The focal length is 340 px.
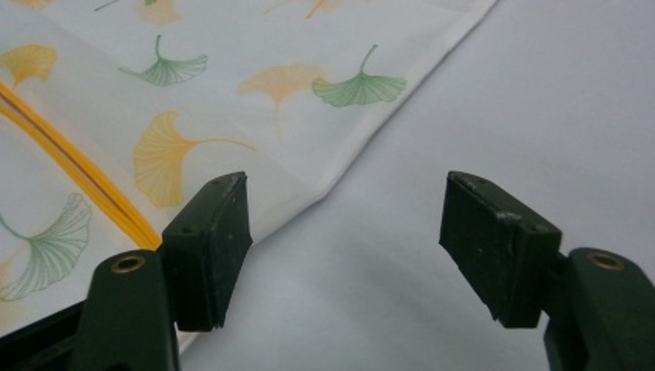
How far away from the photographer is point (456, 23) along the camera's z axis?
0.713ft

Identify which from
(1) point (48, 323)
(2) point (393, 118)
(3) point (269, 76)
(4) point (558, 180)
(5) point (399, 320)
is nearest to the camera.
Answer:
(1) point (48, 323)

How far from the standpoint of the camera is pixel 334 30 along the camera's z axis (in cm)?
22.7

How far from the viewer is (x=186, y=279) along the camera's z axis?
0.232ft

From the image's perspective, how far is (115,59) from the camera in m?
0.231

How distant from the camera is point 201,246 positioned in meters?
0.070

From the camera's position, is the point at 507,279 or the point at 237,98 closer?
the point at 507,279

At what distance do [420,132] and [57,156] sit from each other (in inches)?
8.03

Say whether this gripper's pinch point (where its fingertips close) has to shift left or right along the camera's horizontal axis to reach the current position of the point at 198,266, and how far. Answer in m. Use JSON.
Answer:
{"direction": "left", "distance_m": 0.036}

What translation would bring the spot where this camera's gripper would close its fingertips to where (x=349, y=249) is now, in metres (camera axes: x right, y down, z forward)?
(0.001, 0.022, 0.037)

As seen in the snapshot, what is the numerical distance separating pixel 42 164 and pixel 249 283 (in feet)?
0.476

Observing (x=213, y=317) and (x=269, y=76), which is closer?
(x=213, y=317)

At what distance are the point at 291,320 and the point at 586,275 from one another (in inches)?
4.10

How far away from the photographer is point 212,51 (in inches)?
8.92

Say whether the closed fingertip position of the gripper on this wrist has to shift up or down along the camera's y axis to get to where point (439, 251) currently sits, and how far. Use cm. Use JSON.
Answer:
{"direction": "down", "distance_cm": 2.2}

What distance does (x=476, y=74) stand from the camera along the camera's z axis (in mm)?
194

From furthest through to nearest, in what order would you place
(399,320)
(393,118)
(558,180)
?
(393,118), (558,180), (399,320)

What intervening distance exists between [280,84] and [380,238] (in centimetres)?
11.4

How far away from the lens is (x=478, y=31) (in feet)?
0.697

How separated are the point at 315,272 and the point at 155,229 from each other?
3.19 inches

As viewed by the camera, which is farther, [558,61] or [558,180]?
[558,61]

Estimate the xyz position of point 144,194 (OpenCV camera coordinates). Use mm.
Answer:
(-94, 5, 172)

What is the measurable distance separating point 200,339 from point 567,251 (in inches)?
6.11

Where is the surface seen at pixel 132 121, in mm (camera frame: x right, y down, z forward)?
(-116, -38, 199)

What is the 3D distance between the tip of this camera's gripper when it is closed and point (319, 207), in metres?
0.050

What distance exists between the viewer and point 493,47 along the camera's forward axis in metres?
0.204

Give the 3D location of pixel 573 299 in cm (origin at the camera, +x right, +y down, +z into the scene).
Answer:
(4.5, 2.1, 6.1)
